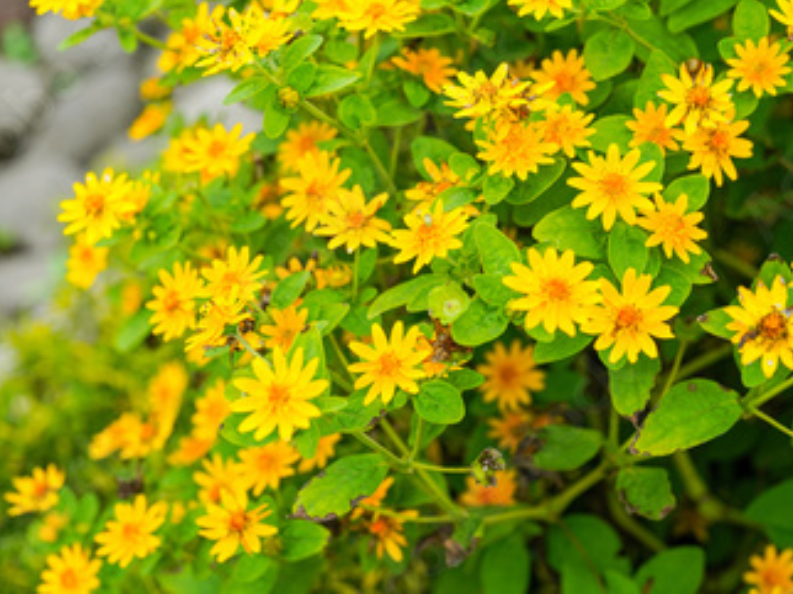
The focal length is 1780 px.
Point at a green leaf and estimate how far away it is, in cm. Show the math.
Location: (688, 417)
Edges: (634, 447), (735, 395)
Apparent size = sqrt((735 - 634)^2 + (447 - 395)^2) = 114 px
Physical size ≈ 3.2 cm
Distance = focal length * physical size / apparent size = 1780 * 3.2 / 114 = 50.0 cm
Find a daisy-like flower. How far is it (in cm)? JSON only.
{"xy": [772, 329], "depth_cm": 48.0}
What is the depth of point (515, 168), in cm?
50.3
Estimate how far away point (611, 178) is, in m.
0.494
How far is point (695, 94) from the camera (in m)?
0.503
